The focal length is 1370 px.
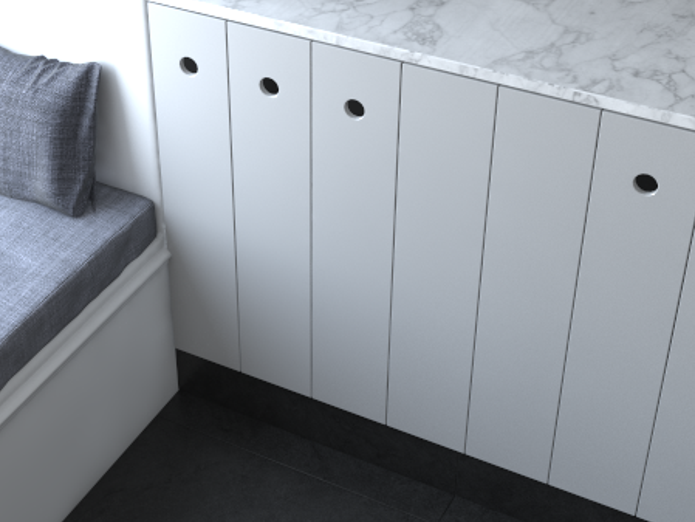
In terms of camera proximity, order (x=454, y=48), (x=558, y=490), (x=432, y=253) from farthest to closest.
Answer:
1. (x=558, y=490)
2. (x=432, y=253)
3. (x=454, y=48)

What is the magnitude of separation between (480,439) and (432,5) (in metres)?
0.76

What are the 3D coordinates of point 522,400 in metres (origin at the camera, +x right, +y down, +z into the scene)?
(0.29, 0.23, 2.32)

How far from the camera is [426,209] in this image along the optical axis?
2192 mm

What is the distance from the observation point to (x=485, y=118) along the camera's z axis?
2.05m

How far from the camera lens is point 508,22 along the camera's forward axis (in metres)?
2.11

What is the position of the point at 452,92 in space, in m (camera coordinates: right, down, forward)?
(0.15, -0.25, 2.05)

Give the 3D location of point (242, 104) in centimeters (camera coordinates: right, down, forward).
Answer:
(-17, -26, 224)

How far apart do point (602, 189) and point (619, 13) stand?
0.30m

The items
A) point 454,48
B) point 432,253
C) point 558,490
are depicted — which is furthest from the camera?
point 558,490

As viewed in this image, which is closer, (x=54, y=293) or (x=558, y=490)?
(x=54, y=293)

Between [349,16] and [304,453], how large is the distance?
0.90 metres

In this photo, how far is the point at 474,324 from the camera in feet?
7.48

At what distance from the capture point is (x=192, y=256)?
250 cm

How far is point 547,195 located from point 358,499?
75cm

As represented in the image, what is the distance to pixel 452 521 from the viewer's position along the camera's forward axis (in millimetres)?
2489

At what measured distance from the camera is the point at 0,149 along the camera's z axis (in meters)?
2.39

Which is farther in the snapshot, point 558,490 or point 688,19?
point 558,490

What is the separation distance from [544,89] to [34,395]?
96 cm

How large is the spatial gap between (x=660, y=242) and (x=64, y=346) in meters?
0.99

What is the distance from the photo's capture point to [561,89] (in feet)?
6.43

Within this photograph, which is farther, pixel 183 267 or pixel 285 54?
pixel 183 267

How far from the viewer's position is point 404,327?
235 centimetres
